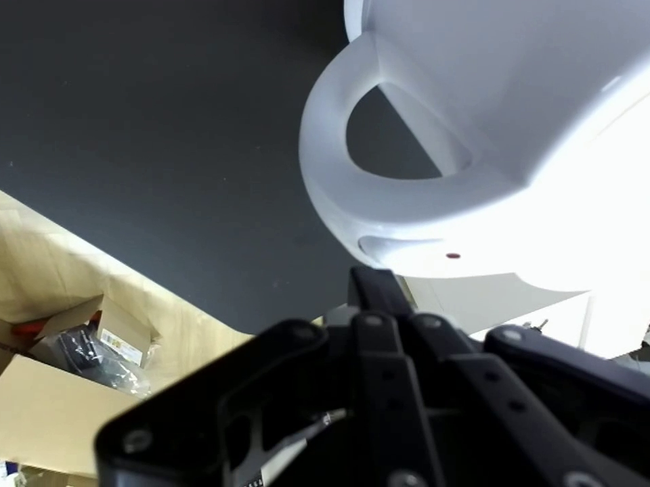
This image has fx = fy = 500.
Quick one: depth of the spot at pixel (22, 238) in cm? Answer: 124.9cm
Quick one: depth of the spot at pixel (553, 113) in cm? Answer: 14.9cm
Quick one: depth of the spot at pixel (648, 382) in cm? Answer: 11.0cm
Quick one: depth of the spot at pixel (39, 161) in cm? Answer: 29.8cm
